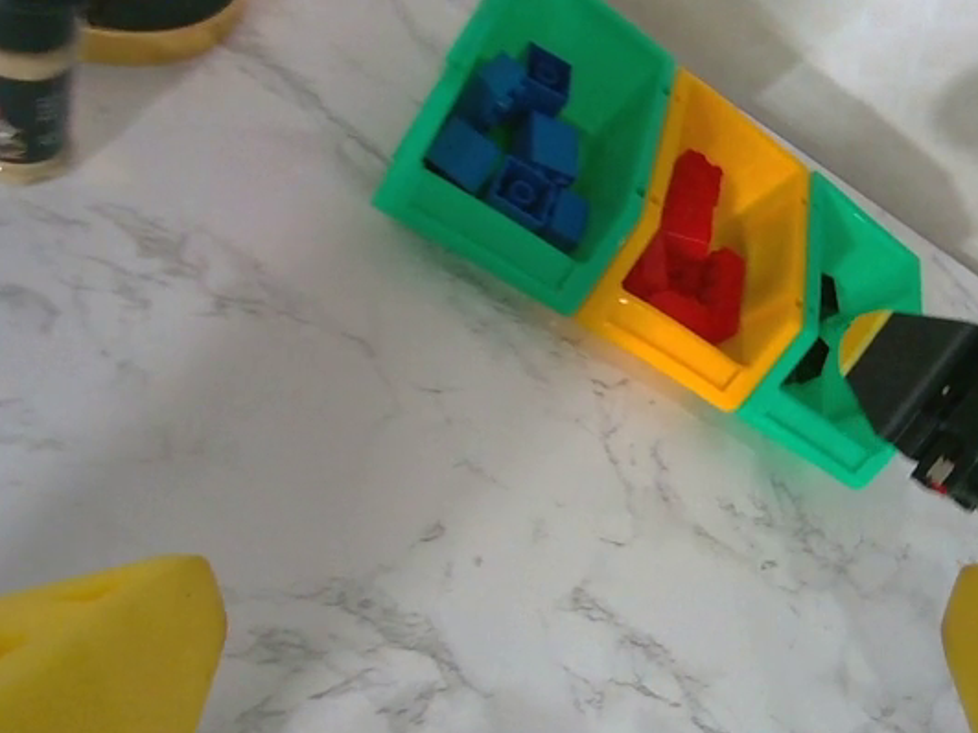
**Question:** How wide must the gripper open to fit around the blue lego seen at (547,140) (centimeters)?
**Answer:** 4.0 centimetres.

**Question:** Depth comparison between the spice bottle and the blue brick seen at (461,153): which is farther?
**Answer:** The blue brick.

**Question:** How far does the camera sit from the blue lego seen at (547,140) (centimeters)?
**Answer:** 42.4 centimetres.

